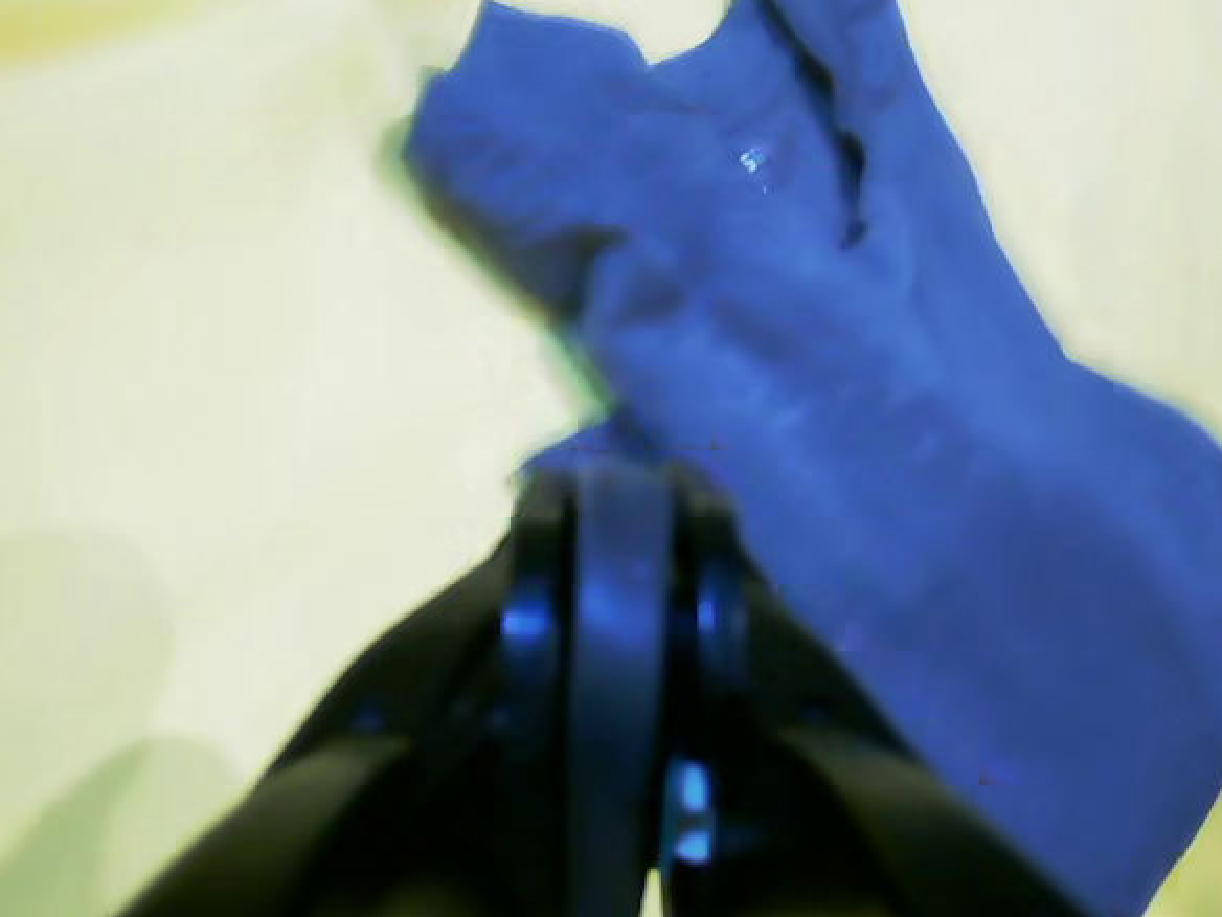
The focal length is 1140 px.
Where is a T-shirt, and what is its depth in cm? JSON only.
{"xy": [720, 199], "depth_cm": 29.8}
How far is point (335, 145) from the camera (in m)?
0.238
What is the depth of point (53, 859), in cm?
18.0
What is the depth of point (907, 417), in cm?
32.0
